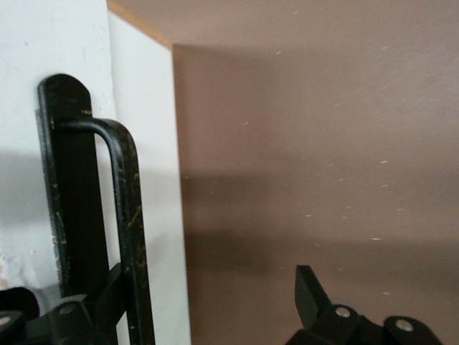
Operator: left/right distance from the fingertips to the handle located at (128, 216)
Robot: Left: 0.035 m.
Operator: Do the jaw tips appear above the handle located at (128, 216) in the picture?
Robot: No.
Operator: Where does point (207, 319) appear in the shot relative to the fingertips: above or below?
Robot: Below.
